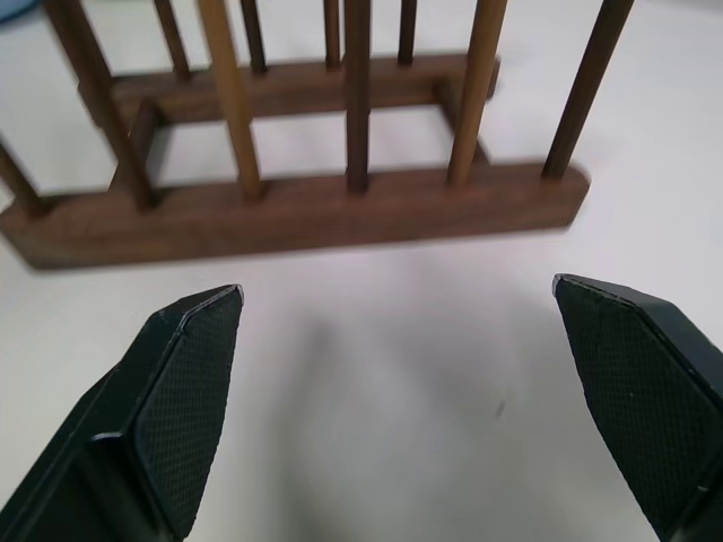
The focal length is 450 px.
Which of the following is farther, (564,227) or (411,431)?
(564,227)

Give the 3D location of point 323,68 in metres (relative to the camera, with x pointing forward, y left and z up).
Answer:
(0.228, 0.016, 0.104)

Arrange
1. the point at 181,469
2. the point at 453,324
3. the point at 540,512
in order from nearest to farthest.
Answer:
the point at 181,469, the point at 540,512, the point at 453,324

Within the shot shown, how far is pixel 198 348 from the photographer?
76 mm

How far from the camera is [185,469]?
70mm

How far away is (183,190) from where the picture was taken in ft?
0.518

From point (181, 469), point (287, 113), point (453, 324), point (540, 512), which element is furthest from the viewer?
point (287, 113)

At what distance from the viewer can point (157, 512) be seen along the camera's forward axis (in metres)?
0.063

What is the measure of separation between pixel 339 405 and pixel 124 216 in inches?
3.81

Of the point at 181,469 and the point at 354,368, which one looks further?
the point at 354,368

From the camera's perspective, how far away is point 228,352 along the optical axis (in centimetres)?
9.2

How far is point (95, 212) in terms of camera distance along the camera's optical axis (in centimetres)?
15.1

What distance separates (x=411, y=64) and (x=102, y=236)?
0.170 metres

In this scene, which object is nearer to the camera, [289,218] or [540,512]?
[540,512]

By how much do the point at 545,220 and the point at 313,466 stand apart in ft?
0.392

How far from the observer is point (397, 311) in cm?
14.7

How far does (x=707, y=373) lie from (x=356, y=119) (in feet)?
0.357

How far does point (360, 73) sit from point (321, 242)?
0.200 feet

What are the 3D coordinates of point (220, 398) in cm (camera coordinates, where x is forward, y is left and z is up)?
(8.7, 2.6, -2.5)

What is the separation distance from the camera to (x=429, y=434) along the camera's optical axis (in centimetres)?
12.1

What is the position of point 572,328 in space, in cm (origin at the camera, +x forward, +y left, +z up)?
(9.5, -4.6, -1.2)

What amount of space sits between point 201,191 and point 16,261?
0.074 m

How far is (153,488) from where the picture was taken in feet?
0.199
